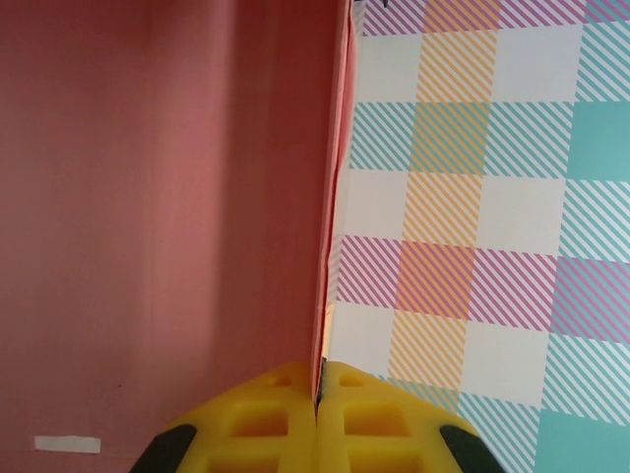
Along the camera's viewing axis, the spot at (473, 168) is 0.46 m out.
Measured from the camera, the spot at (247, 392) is 0.07 m away.
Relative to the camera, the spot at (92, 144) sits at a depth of 0.10 m.
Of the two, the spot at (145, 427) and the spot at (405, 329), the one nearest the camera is the spot at (145, 427).
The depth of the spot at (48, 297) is 0.10 m.
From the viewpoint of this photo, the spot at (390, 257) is 0.49 m away.
